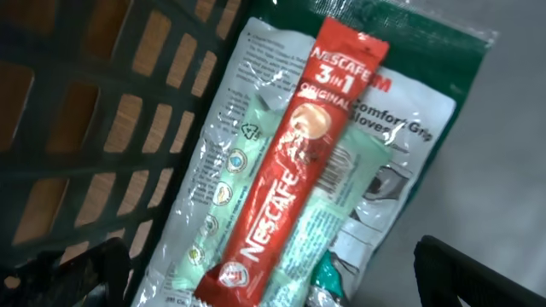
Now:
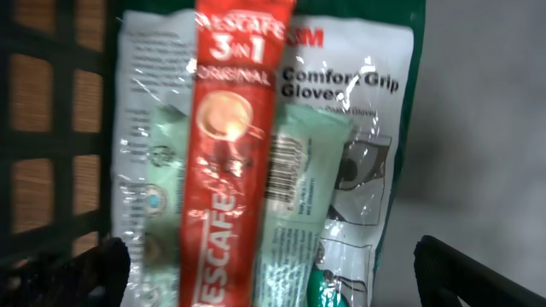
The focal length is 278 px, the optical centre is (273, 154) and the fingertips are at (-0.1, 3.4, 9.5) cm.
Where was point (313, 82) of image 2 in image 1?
[370, 115]
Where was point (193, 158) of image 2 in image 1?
[277, 141]
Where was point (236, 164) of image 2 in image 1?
[307, 155]
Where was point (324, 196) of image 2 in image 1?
[355, 198]
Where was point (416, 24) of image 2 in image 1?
[459, 98]
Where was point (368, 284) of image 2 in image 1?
[361, 272]
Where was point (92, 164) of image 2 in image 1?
[190, 119]
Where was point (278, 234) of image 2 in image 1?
[316, 213]
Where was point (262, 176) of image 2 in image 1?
[319, 170]
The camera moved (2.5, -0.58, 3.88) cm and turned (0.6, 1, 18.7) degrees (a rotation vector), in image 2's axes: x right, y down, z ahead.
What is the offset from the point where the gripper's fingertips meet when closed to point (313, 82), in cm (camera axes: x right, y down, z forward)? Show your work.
Same point in image 1: (370, 115)
Lens distortion: small
Corrected for the turn = (370, 115) rotated by (-0.6, -1, -18.7) degrees = (348, 90)
Parallax in x = 348 - 313 = 35 px
Pixels from centre = 348 - 273 = 75 px
Depth = (focal length * move right - pixels from centre * move ahead) / parallax = (278 * 2.5 - 75 * 3.88) / 35 = (695 - 291) / 35 = 404 / 35 = 11.5 cm
Right of the camera = (x - centre x) * depth / focal length = (313 - 273) * 11.5 / 278 = 1.7 cm
Down from the camera = (y - centre y) * depth / focal length = (82 - 154) * 11.5 / 278 = -3.0 cm
Offset = (right, down, depth) - fingertips = (1.7, -3.0, 11.5) - (-0.1, 3.4, 9.5) = (1.8, -6.4, 2.0) cm
Between the fingers? no
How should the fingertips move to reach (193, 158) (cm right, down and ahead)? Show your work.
Same point in image 1: (277, 141)
Lens distortion: small
Corrected for the turn = (277, 141) rotated by (-0.6, -1, -18.7) degrees = (268, 144)
Parallax in x = 268 - 193 = 75 px
Pixels from centre = 268 - 273 = -5 px
Depth = (focal length * move right - pixels from centre * move ahead) / parallax = (278 * 2.5 - (-5) * 3.88) / 75 = (695 - (-19.4)) / 75 = 714.4 / 75 = 9.5 cm
Right of the camera = (x - centre x) * depth / focal length = (193 - 273) * 9.5 / 278 = -2.7 cm
Down from the camera = (y - centre y) * depth / focal length = (158 - 154) * 9.5 / 278 = 0.1 cm
Offset = (right, down, depth) - fingertips = (-2.7, 0.1, 9.5) - (-0.1, 3.4, 9.5) = (-2.6, -3.3, 0.0) cm
Between the fingers? no
